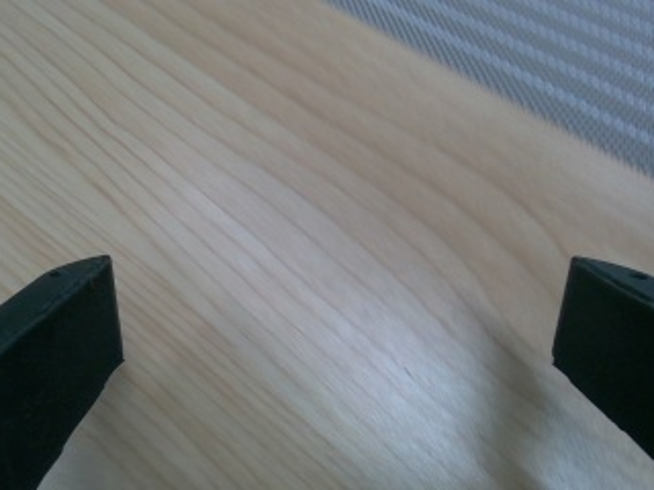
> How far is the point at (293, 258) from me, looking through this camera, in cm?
11.9 centimeters
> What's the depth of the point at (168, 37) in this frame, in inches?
6.3 inches
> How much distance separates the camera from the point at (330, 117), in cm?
14.3 centimeters
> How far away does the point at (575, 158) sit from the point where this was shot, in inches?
5.5 inches
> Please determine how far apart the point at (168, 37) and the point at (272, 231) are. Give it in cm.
9.3 centimeters
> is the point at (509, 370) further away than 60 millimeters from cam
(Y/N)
Y
